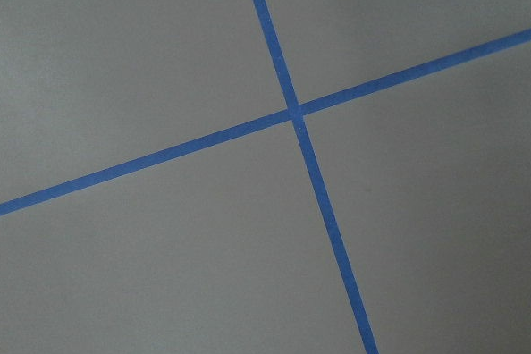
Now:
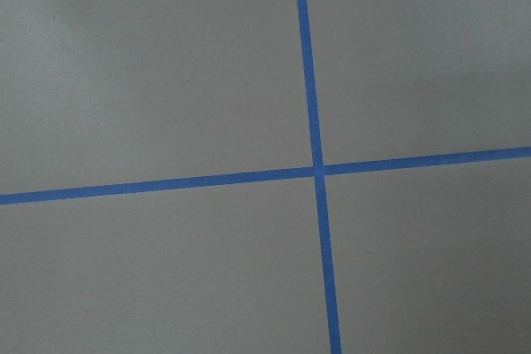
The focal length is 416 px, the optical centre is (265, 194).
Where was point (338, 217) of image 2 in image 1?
[328, 159]
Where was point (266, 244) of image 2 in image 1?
[256, 206]
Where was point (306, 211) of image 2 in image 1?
[291, 160]
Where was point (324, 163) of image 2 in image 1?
[300, 102]
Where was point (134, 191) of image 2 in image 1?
[98, 182]
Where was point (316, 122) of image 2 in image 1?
[280, 57]
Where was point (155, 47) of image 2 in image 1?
[80, 15]
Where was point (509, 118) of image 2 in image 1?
[496, 3]
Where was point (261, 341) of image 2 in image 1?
[274, 311]
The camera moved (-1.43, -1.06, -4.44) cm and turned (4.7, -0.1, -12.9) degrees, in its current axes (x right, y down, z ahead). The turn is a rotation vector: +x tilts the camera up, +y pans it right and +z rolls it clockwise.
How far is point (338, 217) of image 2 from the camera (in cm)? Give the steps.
In image 1: (328, 159)
Lens distortion: small
Without the rotation = (328, 159) rotated by (-4.7, 0.1, 12.9) degrees = (331, 208)
Parallax in y = 208 − 217 = -9 px, too small to triangulate
Estimated depth ≈ 40.2 cm
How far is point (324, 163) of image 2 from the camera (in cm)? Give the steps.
In image 1: (300, 102)
Lens distortion: small
Without the rotation = (300, 102) rotated by (-4.7, 0.1, 12.9) degrees = (316, 147)
Parallax in y = 147 − 163 = -16 px
Pixels from centre = 147 − 194 = -47 px
Depth = (focal length × move down − pixels from centre × move ahead) ÷ parallax = (416 × (-1.06) − (-47) × (-4.44)) ÷ (-16) = (-440.96 − 208.68) ÷ (-16) = -649.64 ÷ (-16) = 40.6 cm
